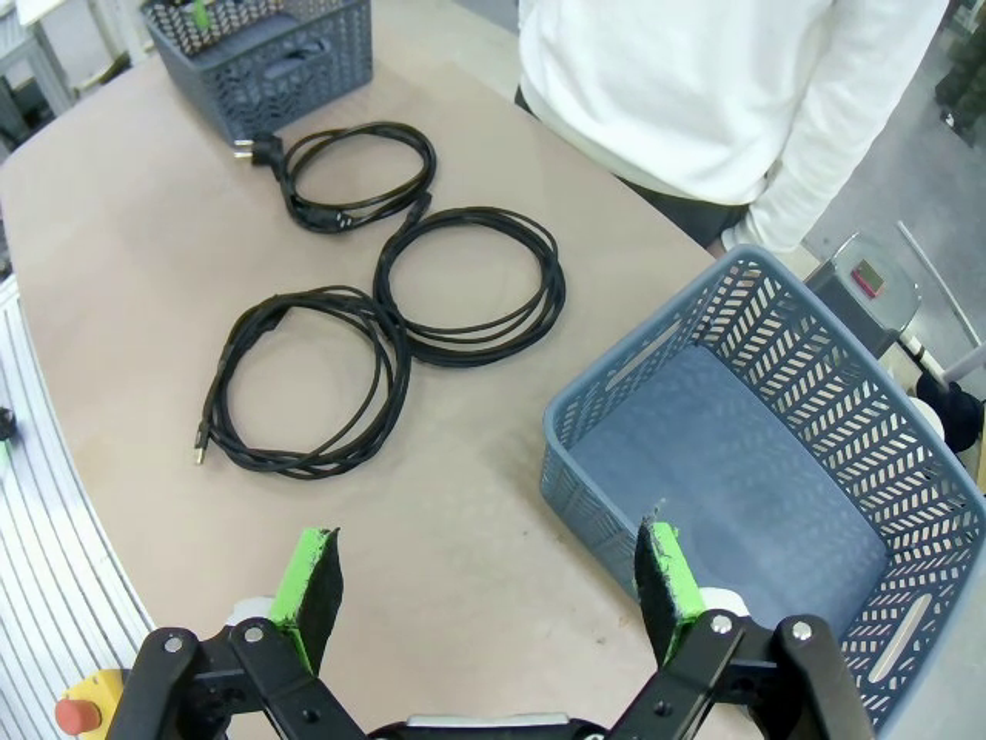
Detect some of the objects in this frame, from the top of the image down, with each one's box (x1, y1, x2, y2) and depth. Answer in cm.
blue-gray plastic basket: [142, 0, 373, 142], 47.9 cm
coiled black cable: [236, 122, 438, 234], 52.6 cm
coiled black cable: [373, 207, 565, 368], 46.4 cm
blue-gray plastic basket: [542, 248, 986, 734], 42.3 cm
coiled black cable: [196, 285, 411, 479], 41.2 cm

